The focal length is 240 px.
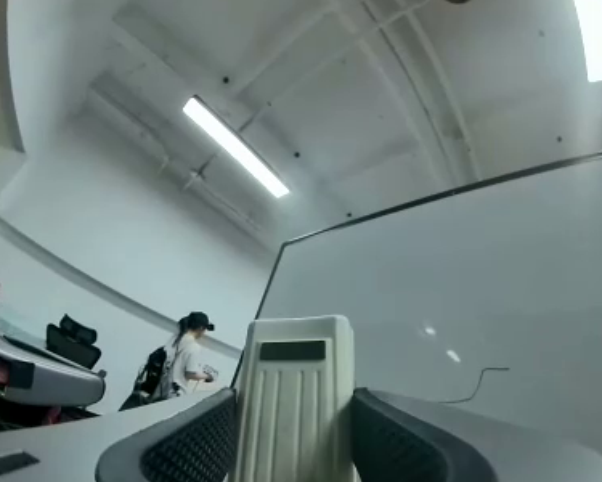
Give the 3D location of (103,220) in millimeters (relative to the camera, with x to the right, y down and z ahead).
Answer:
(-2250, -277, 2350)

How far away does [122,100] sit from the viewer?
234.4 cm

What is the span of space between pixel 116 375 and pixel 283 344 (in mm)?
3206

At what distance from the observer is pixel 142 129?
2520mm

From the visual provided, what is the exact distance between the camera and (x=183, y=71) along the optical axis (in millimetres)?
2152

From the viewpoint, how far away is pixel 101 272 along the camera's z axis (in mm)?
2238

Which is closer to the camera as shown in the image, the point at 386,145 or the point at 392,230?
the point at 392,230

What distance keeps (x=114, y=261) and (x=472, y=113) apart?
3.978 m

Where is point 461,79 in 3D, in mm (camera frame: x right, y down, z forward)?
(1370, -1436, 1697)

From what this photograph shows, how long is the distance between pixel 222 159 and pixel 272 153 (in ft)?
2.026

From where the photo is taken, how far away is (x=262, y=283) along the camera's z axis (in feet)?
12.254

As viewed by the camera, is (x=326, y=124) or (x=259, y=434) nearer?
(x=259, y=434)

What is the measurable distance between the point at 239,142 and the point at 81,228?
6.607 feet

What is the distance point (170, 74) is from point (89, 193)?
158.2cm

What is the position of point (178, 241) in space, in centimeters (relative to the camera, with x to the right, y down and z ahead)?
(-157.4, -1.0, 295.6)

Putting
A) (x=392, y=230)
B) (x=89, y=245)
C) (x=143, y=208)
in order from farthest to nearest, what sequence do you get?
1. (x=143, y=208)
2. (x=89, y=245)
3. (x=392, y=230)

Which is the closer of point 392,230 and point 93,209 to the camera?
point 392,230

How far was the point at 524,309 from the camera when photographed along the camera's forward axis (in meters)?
0.312

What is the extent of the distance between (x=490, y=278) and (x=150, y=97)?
3284 millimetres

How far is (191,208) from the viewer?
3169 mm

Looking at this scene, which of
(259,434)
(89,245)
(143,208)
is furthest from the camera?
(143,208)

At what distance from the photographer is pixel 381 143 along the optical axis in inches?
94.38

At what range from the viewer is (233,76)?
2145mm
